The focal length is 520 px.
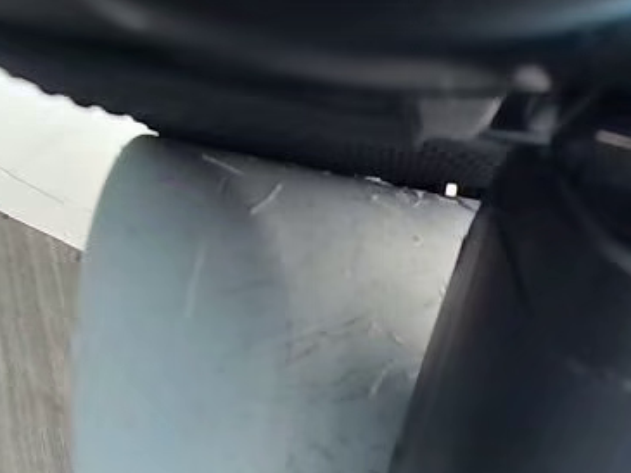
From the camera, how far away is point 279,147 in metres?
0.079

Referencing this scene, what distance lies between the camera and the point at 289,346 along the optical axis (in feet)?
0.259

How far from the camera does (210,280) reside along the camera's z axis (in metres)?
0.082

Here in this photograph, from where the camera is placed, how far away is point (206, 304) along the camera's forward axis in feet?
0.266

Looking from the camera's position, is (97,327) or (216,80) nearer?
(216,80)

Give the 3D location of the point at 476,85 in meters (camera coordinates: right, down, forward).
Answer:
(0.015, -0.014, 0.050)

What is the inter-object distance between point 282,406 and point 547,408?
41 mm

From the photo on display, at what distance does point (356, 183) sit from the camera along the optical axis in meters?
0.086

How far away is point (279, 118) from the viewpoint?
0.064 metres

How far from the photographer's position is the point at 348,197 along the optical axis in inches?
3.35

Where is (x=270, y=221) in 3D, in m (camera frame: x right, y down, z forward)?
(-0.006, -0.002, 0.083)

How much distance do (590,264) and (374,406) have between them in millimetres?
42

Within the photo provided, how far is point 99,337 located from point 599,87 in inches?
2.89

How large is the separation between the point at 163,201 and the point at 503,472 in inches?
2.41

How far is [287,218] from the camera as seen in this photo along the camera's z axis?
83 millimetres

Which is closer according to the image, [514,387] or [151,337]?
[514,387]
